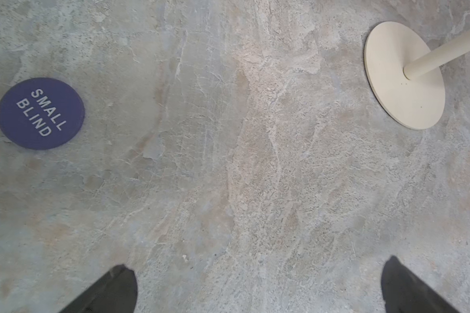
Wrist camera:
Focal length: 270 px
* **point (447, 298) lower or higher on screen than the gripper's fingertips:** lower
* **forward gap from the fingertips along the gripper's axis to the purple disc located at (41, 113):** 10 cm
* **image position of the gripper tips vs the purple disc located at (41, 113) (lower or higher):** lower
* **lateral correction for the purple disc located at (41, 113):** left
